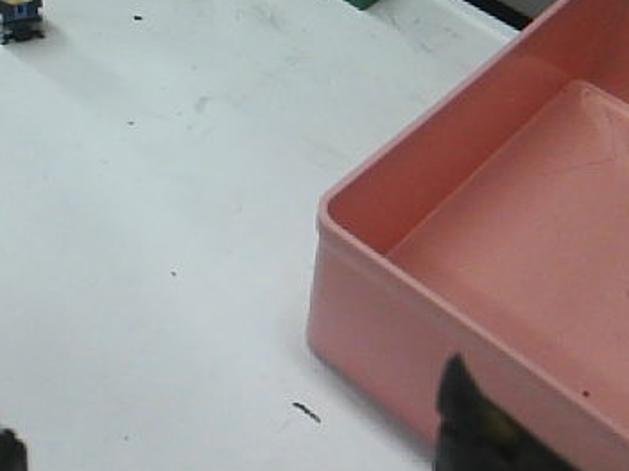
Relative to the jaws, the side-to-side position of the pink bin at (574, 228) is 8 in to the right.
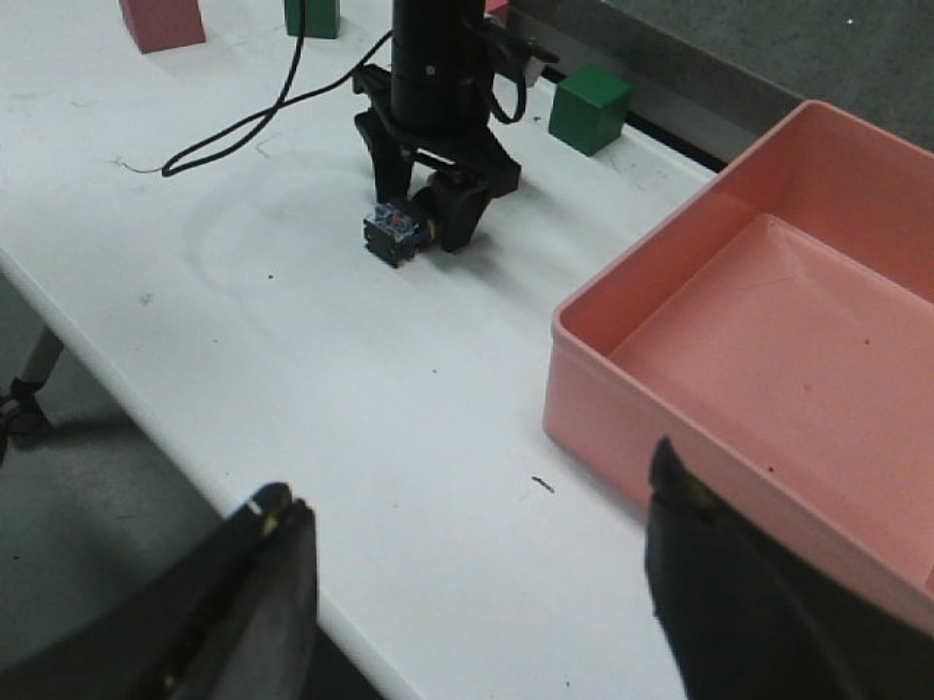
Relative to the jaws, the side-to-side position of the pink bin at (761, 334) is 8 in to the right.
